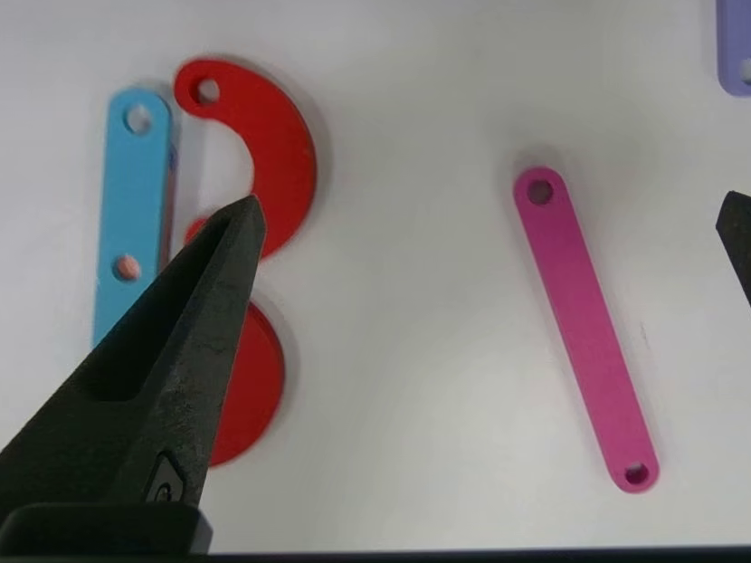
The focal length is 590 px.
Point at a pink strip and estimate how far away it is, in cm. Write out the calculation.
Pixel: (583, 327)
Edge pixels: (531, 167), (641, 491)
Size in pixels = sqrt((641 - 531)^2 + (491 - 167)^2) = 342 px
Physical size ≈ 12.8 cm
Distance = focal length * physical size / size in pixels = 590 * 12.8 / 342 = 22.1 cm
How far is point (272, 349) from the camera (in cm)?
20.8
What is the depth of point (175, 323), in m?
0.09
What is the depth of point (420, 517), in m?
0.23
